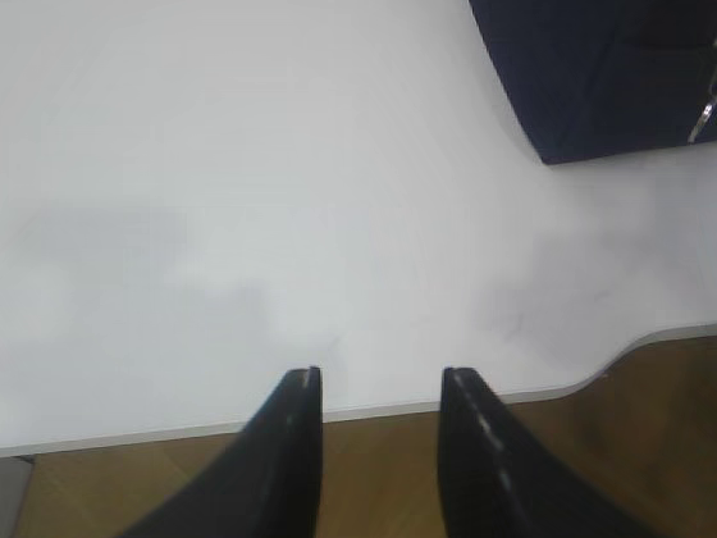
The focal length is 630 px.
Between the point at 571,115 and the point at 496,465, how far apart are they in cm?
29.3

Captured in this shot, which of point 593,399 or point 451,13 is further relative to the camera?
point 593,399

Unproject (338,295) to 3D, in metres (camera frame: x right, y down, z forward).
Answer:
(-0.011, 0.015, 0.350)

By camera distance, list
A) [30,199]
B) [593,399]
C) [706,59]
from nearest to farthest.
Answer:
[706,59] → [30,199] → [593,399]

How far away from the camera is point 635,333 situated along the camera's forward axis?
32.4 centimetres

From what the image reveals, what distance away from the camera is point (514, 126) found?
0.392 m

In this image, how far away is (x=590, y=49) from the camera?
12.00 inches

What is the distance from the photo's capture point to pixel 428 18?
0.443 m

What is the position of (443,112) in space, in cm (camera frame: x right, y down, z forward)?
(5.5, -10.1, 40.3)

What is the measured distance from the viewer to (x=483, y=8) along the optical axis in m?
0.420

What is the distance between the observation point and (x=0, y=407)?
0.341 metres

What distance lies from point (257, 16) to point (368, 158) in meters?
0.159

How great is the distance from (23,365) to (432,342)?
222 mm

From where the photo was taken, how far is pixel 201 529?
70mm

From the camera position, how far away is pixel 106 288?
0.368m

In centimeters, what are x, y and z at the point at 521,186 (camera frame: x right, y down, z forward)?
(9.7, -4.9, 37.1)

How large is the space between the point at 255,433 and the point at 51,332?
308 millimetres

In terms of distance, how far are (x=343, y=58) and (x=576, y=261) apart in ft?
0.698

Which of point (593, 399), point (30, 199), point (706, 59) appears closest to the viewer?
point (706, 59)

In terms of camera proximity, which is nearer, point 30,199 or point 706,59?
point 706,59

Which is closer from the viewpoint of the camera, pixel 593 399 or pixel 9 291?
pixel 9 291

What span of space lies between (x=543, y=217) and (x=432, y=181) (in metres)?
0.069

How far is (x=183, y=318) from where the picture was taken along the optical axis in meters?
0.354
